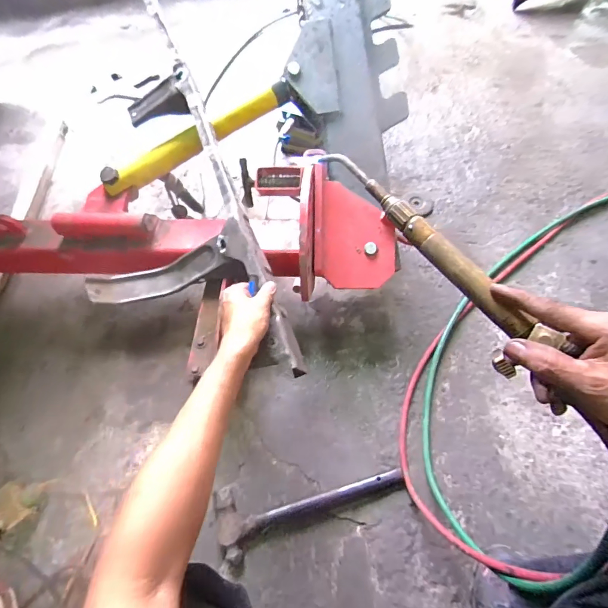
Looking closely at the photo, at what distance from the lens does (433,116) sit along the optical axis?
1136 mm

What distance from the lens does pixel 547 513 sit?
2.220ft

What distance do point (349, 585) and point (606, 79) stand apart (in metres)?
1.683

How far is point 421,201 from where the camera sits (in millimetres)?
1011

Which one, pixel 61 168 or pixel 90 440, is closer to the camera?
pixel 90 440

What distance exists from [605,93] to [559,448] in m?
1.216

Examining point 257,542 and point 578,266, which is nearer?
point 257,542

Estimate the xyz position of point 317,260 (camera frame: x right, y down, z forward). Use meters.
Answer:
(0.026, -0.084, 0.697)

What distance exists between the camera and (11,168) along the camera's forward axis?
1174 mm

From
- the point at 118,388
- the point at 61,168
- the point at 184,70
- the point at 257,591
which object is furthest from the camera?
the point at 61,168

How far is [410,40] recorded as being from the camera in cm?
131.7

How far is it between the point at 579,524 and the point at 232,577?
2.144 feet

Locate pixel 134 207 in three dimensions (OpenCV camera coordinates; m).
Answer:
(-0.499, -0.284, 1.053)

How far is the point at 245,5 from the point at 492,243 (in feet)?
4.908

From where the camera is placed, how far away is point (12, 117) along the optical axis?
4.275ft

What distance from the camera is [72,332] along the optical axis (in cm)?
88.1

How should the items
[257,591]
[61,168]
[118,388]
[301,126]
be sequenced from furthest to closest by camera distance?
[61,168] > [301,126] > [118,388] > [257,591]

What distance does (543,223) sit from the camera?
0.962 metres

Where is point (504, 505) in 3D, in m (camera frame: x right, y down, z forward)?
(0.382, 0.383, 0.679)

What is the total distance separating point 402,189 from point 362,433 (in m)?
0.666

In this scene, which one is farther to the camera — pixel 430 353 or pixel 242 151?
pixel 242 151

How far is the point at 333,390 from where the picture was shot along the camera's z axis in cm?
78.2

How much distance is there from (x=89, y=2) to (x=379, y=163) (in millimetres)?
1885
